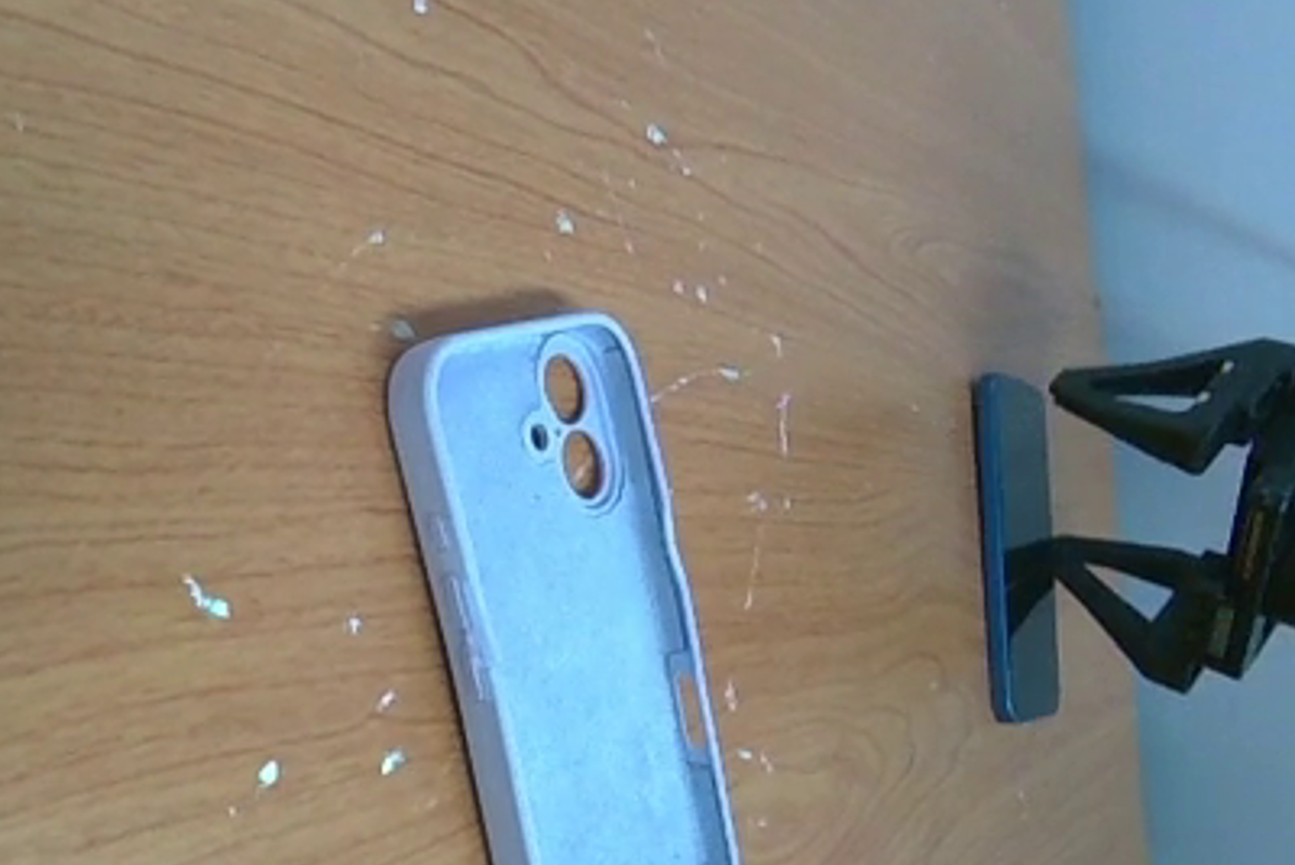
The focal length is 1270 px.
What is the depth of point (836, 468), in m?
0.41
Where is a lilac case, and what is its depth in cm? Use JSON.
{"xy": [558, 584], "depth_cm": 27.9}
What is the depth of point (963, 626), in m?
0.50
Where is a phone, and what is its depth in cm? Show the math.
Pixel: (1011, 438)
Opposite edges: (1007, 376), (1027, 722)
Span in the image = sqrt((1027 - 1007)**2 + (722 - 376)**2) = 347 px
Actual span ~ 14.9 cm
Distance from the camera = focal length * actual span / span in the image = 1270 * 14.9 / 347 = 54.5 cm
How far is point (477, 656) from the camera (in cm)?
24.7
